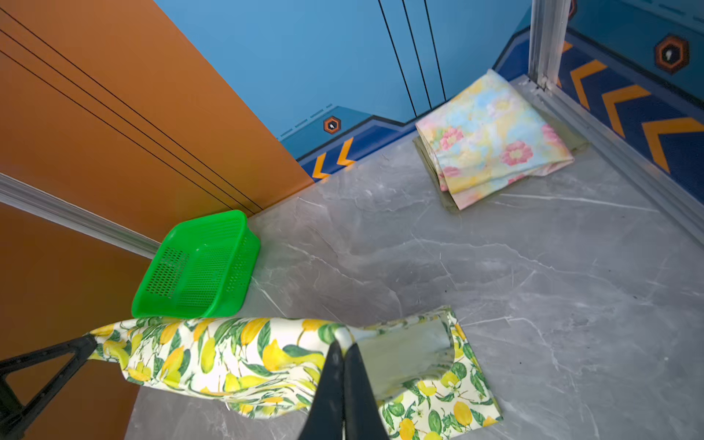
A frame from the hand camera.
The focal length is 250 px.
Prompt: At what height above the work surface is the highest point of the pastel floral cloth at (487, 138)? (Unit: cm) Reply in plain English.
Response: Its top is 7.4 cm up.

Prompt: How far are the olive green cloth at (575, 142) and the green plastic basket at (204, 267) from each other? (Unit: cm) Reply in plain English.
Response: 92.1 cm or so.

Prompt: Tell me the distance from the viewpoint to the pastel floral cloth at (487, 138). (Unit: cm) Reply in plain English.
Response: Close to 43.9 cm.

